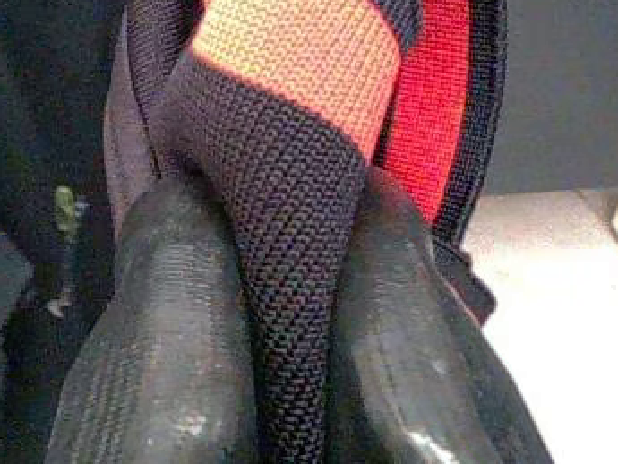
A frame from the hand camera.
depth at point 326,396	7 cm.
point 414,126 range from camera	11 cm.
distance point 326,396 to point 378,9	4 cm.
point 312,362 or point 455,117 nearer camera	Point 312,362.
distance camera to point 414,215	8 cm.
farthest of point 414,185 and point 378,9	Point 414,185.
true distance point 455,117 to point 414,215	3 cm.
